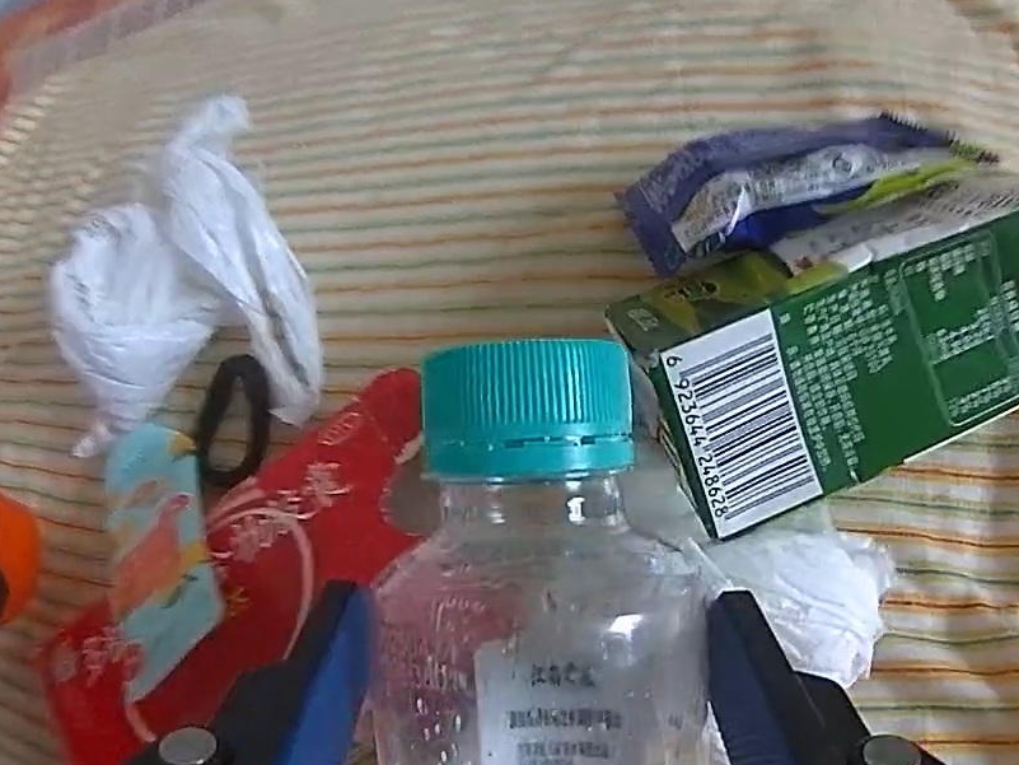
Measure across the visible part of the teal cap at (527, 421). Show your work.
True size ≈ 1.8 cm
Opposite edges: (525, 341), (530, 479)
Size in the image = √((530 - 525)² + (479 - 341)²) = 138 px
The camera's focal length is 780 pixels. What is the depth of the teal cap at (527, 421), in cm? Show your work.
Distance = focal length × true size / size in the image = 780 × 1.8 / 138 = 10.2 cm
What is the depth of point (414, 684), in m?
0.10
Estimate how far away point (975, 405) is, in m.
0.15
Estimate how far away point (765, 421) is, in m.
0.15
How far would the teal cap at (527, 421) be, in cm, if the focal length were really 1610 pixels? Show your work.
Distance = focal length × true size / size in the image = 1610 × 1.8 / 138 = 21.0 cm
